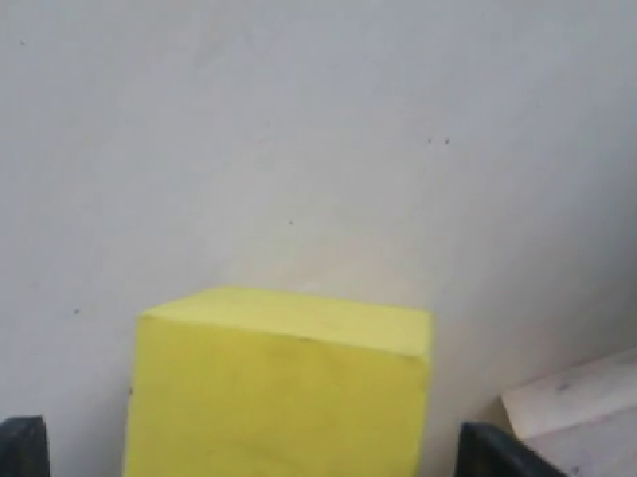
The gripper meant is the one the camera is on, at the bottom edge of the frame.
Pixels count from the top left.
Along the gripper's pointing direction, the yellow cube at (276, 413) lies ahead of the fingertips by 0.8 centimetres.
